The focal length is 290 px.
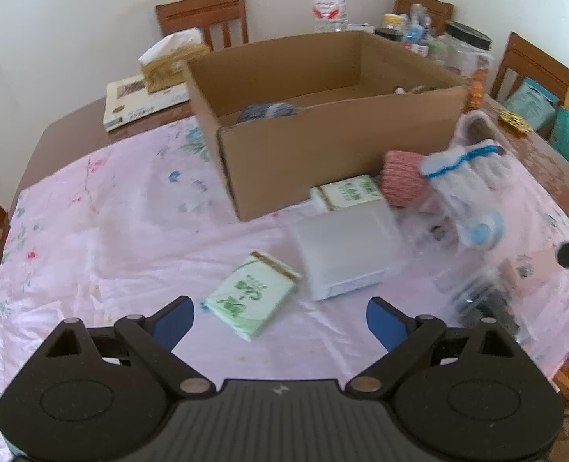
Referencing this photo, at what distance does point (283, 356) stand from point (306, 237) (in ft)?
0.300

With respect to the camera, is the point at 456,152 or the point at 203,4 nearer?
the point at 456,152

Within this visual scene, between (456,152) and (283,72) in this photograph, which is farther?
(283,72)

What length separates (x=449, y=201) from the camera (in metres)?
0.199

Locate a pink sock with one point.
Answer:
(402, 179)

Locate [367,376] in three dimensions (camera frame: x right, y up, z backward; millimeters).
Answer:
(20, -35, -63)

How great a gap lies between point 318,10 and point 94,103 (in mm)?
533

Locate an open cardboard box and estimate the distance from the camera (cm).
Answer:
(334, 152), 25.1 cm

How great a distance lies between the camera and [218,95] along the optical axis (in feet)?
1.227

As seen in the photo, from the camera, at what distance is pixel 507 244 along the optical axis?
0.246 meters

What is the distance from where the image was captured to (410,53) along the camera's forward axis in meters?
0.315

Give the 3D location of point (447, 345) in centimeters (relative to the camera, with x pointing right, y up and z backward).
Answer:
(5.5, -3.9, -8.2)

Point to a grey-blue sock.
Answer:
(267, 111)

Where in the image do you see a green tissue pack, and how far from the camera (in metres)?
(253, 294), 0.211 metres

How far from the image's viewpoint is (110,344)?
81 millimetres

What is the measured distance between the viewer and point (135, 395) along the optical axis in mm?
51

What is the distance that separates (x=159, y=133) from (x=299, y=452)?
43.8cm

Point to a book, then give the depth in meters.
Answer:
(140, 101), 0.440 meters

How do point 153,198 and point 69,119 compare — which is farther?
point 69,119

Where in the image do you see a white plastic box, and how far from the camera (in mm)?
(343,255), 207 mm

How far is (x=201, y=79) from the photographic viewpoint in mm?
346

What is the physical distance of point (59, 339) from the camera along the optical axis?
6.8cm

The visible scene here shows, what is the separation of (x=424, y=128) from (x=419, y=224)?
10.8 centimetres
